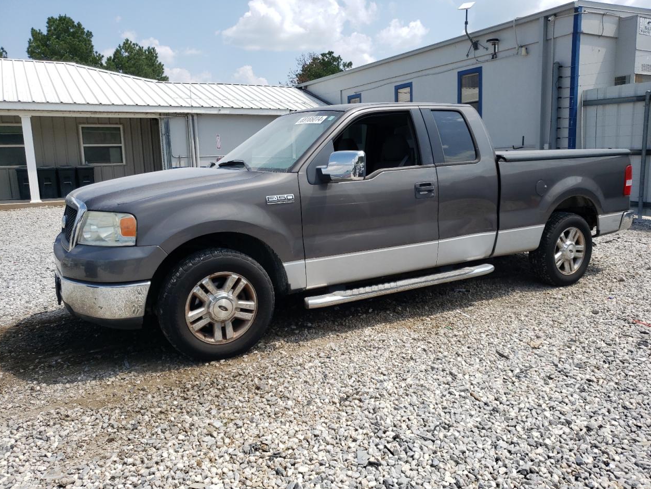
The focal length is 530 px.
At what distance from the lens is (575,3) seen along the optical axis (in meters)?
11.2

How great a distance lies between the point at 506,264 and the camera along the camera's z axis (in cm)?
701

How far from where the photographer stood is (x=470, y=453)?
2.85m

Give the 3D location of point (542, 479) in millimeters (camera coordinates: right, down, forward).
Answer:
(1074, 1160, 2643)

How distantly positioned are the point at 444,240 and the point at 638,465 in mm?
2575

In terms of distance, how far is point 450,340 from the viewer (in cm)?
443

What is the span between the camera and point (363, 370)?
3885mm

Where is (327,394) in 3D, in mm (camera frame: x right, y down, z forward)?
(14, 992, 3540)

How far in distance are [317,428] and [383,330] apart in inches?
66.9

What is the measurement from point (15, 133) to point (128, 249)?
17.4m

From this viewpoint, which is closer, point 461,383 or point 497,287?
point 461,383

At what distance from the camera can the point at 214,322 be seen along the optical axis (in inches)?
156

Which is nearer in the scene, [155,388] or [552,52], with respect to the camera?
[155,388]

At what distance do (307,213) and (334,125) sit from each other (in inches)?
33.7

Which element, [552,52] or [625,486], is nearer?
[625,486]

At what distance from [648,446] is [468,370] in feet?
3.98

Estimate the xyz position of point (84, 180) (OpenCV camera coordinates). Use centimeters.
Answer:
(-830, -221, 1848)

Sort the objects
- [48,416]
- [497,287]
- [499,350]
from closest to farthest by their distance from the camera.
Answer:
[48,416] < [499,350] < [497,287]

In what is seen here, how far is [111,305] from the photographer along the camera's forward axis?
145 inches

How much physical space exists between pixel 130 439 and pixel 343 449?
121 centimetres

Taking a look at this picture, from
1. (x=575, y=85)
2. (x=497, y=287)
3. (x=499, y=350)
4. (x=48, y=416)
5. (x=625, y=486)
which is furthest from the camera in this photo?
(x=575, y=85)

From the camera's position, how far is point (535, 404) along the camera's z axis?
3.35 meters

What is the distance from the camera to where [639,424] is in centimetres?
311
